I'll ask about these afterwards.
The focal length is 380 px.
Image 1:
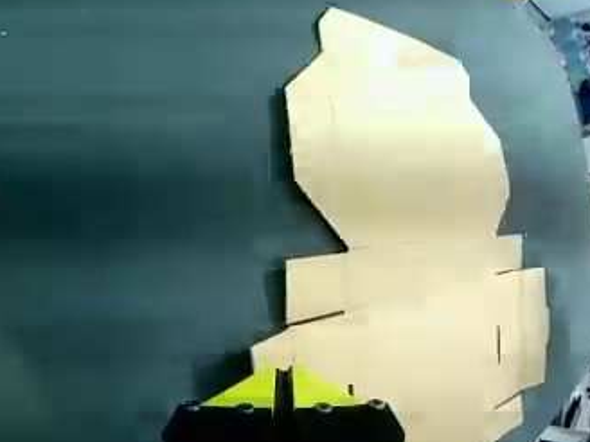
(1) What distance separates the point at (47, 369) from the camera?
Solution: It's roughly 13.7 centimetres from the lens.
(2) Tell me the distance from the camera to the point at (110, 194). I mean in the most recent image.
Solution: About 16.4 centimetres from the camera.
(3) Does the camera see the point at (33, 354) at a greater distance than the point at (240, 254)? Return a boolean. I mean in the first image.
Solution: false
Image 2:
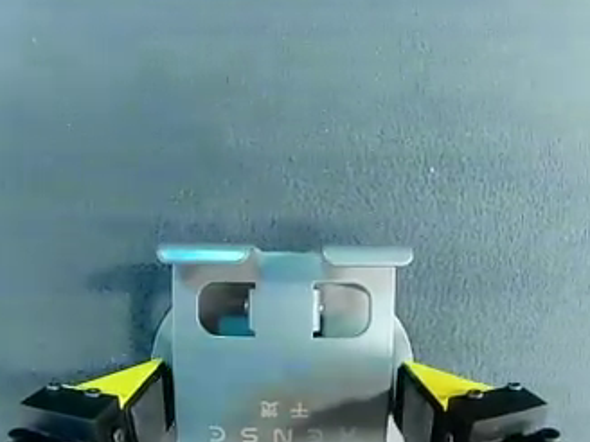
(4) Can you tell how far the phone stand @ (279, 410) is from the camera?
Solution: Estimated at 8.9 centimetres.
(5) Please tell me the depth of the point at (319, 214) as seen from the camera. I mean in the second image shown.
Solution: Somewhere near 11.5 centimetres.
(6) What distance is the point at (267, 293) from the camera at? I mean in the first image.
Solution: Approximately 20.1 centimetres.
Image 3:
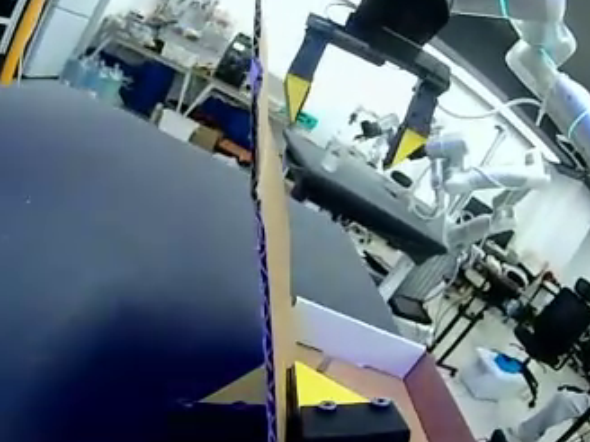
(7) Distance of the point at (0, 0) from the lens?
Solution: About 214.5 centimetres from the camera.
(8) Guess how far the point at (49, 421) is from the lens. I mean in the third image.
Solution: The point at (49, 421) sits about 12.8 centimetres away.
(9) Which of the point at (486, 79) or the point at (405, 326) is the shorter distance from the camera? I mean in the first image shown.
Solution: That's the point at (405, 326).
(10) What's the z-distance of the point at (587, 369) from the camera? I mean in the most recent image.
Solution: That's 400.4 centimetres.
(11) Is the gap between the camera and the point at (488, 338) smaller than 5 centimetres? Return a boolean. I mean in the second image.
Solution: false
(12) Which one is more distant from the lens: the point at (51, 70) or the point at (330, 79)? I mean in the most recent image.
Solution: The point at (330, 79) is the more distant one.
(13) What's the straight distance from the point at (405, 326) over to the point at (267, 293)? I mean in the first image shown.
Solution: The distance is about 11.0 centimetres.
